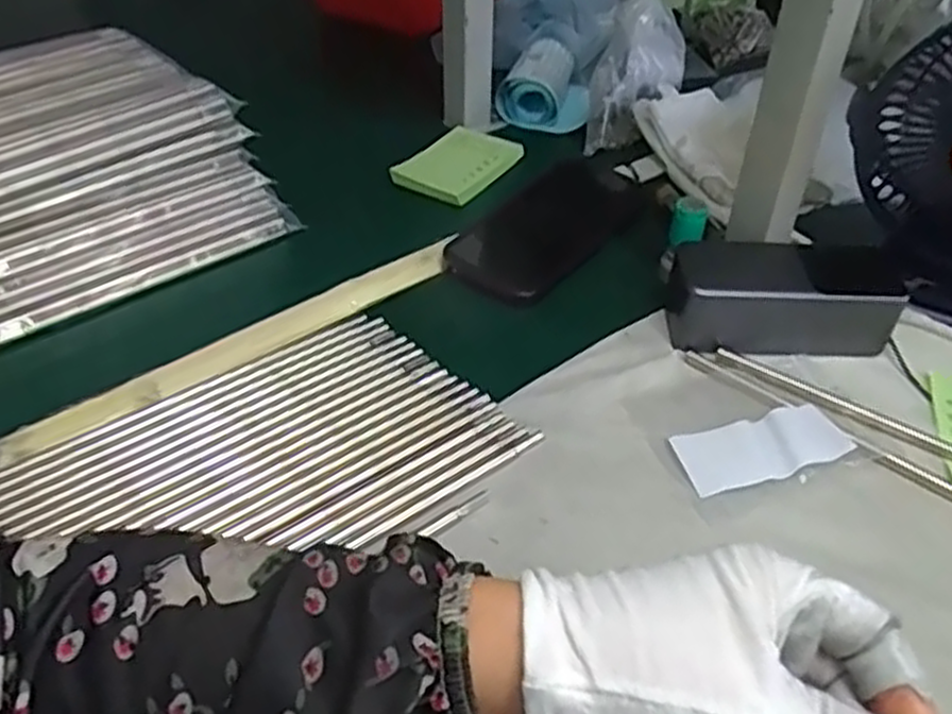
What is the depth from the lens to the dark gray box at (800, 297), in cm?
50.1
